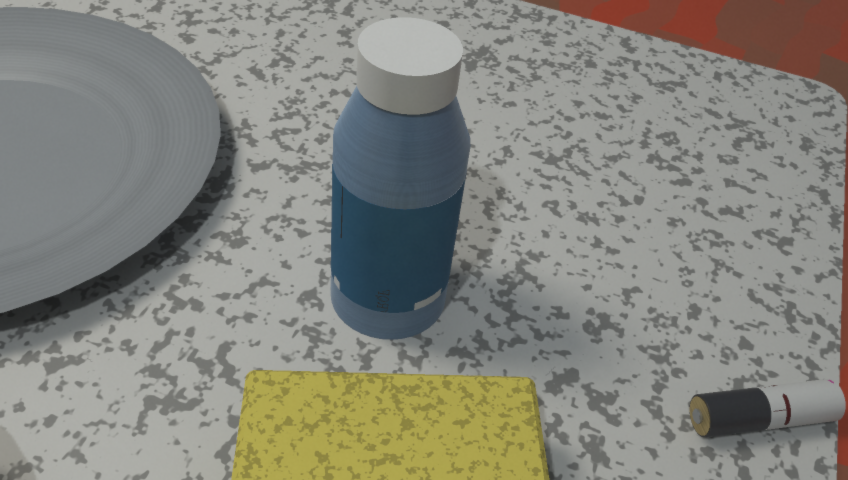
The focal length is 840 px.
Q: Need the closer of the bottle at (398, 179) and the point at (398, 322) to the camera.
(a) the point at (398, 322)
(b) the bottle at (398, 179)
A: b
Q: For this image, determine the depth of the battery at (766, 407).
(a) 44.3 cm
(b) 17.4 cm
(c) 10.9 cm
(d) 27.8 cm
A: d
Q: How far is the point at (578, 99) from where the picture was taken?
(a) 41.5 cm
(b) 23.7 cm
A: a
